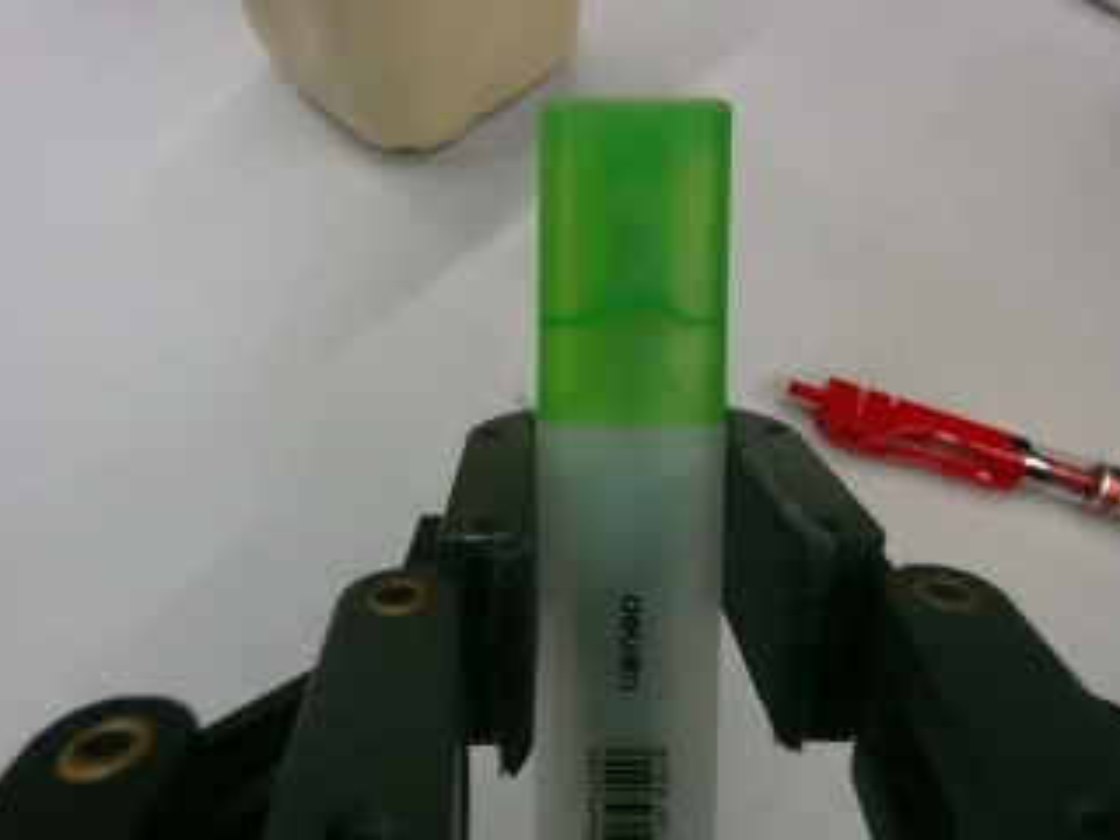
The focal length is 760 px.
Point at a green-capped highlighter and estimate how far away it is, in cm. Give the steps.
Position in the image: (631, 215)
Endpoints: (537, 467), (722, 470)
Span in the image = √((722 − 537)² + (470 − 467)²) = 185 px
True span ≈ 2.1 cm
Distance = focal length × true span / span in the image = 760 × 2.1 / 185 = 8.6 cm
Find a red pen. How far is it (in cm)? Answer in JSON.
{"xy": [869, 421], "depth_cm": 18.7}
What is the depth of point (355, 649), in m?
0.06
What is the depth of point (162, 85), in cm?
25.0
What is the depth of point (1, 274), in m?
0.22
